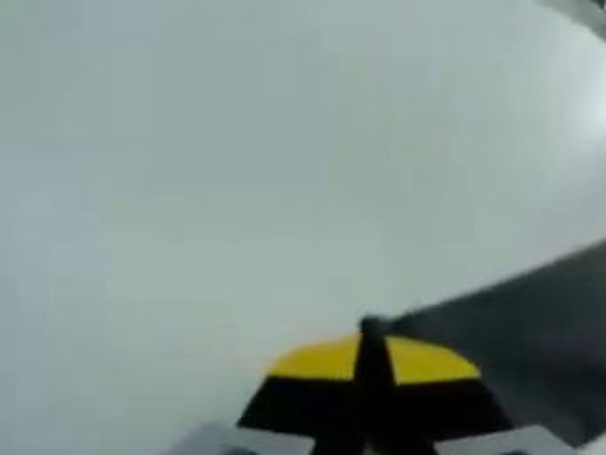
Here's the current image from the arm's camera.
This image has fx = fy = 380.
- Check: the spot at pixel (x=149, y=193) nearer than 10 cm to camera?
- No.
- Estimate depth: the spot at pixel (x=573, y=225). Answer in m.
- Approx. 0.204 m.
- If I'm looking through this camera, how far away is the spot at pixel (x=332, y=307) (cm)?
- Approx. 14.4 cm.
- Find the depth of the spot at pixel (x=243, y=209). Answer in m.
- Approx. 0.160 m.
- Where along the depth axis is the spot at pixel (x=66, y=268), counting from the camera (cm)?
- Approx. 12.6 cm.
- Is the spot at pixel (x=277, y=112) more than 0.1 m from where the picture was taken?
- Yes.
